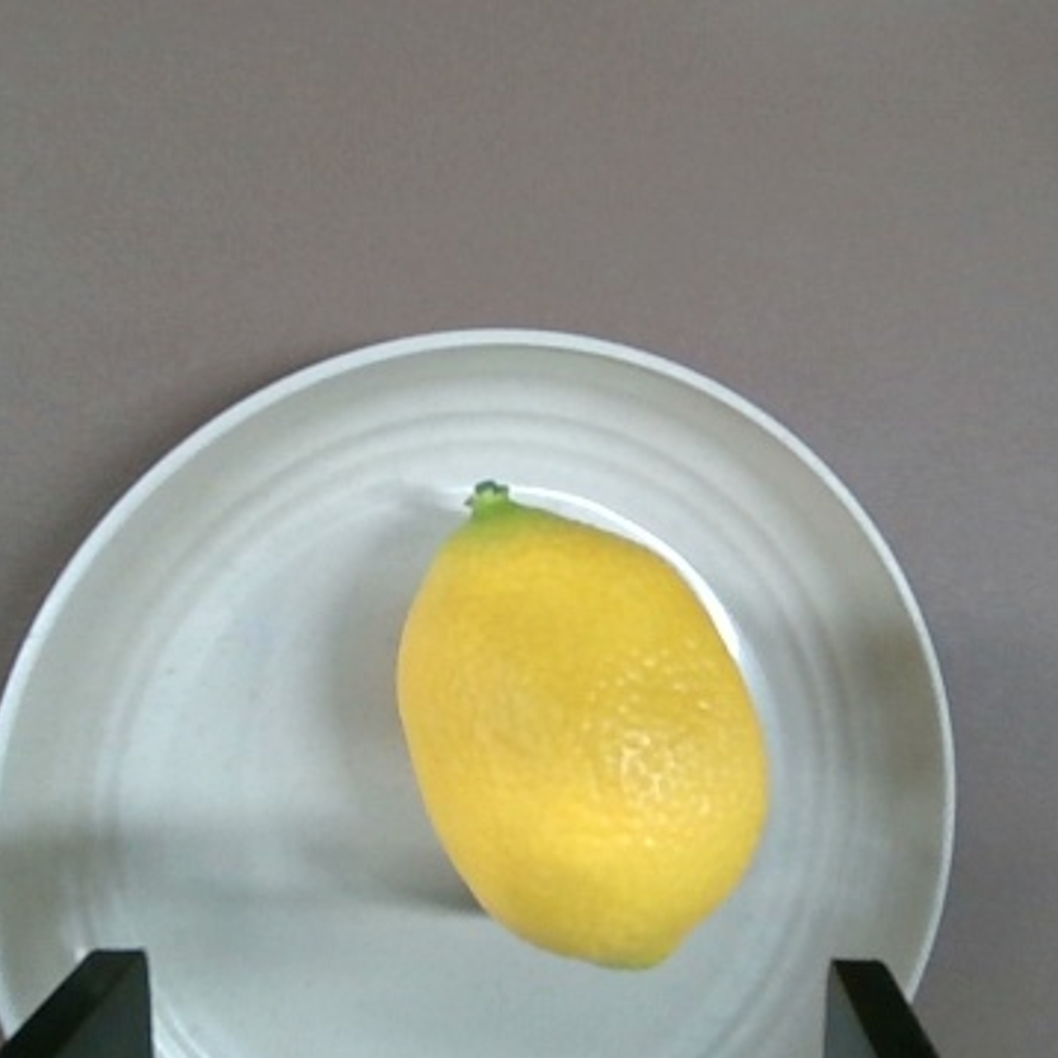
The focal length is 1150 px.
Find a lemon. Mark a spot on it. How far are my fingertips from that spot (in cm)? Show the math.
Where the fingertips would meet: at (489, 1013), depth ≈ 16.4 cm
Lemon: at (583, 737), depth ≈ 18.3 cm
Forward = object depth - fingertip depth = 18.3 - 16.4 = 1.9 cm
Right of the fingertips ≈ 1.4 cm
Down from the fingertips ≈ -3.7 cm
Total distance = sqrt(forward^2 + right^2 + down^2) = sqrt(1.9^2 + 1.4^2 + (-3.7)^2) = 4.4 cm
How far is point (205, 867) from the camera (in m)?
0.22
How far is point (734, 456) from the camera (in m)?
0.24
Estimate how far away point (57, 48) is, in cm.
21.7
